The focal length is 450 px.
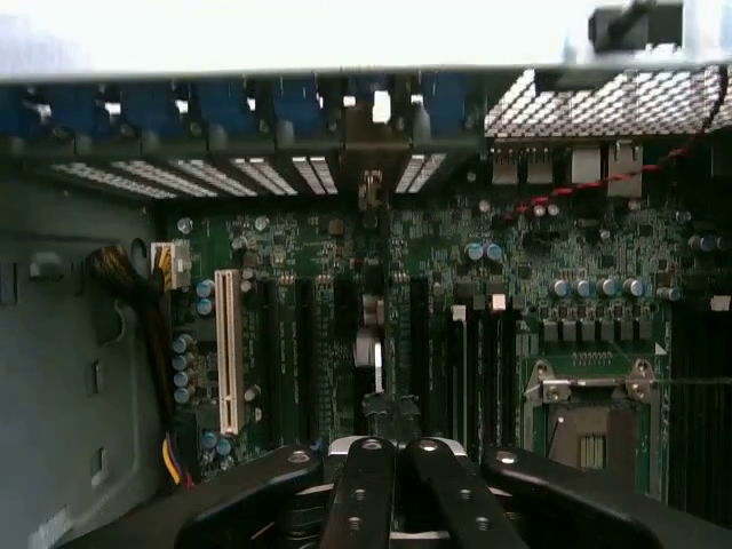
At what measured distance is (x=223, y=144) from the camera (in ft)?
0.442

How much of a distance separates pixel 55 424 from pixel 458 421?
0.184 metres

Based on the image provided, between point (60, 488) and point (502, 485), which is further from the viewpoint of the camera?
point (60, 488)

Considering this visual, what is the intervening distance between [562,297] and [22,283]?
242 mm

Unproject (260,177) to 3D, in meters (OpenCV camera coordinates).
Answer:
(-0.042, -0.041, 0.182)

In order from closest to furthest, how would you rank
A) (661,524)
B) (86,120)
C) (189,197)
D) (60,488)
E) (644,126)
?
(661,524) < (86,120) < (60,488) < (644,126) < (189,197)

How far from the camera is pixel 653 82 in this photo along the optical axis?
143 mm

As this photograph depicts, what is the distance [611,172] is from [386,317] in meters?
0.132

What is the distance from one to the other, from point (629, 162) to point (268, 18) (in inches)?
7.49

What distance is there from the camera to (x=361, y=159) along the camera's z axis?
0.150 meters

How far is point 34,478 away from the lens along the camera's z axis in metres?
0.154

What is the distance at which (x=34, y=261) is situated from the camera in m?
0.156

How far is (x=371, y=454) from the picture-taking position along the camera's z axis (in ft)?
0.345

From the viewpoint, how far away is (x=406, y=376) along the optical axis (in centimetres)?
24.5

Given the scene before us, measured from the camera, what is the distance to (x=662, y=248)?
0.244 meters

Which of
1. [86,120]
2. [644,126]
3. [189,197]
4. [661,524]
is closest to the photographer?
[661,524]

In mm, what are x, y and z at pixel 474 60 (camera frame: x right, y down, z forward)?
(23, -46, 93)

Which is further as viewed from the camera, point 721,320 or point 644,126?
point 721,320

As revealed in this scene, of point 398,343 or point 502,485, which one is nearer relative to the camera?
point 502,485

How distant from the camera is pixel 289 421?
0.808 ft

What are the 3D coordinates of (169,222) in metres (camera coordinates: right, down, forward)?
(-0.106, -0.031, 0.243)

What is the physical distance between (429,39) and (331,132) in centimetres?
4.9

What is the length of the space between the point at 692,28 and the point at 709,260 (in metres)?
0.198
